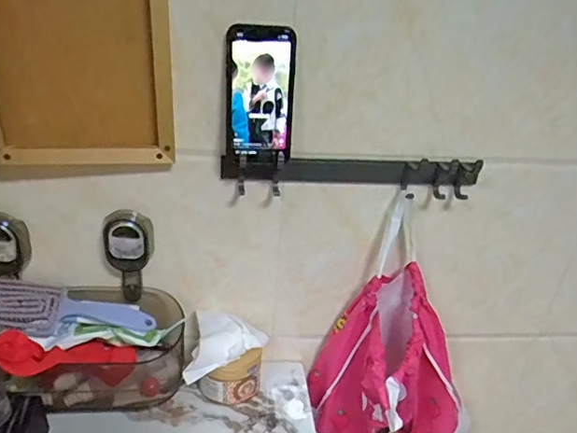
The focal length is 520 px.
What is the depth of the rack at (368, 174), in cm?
68.5
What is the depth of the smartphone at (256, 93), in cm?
61.9
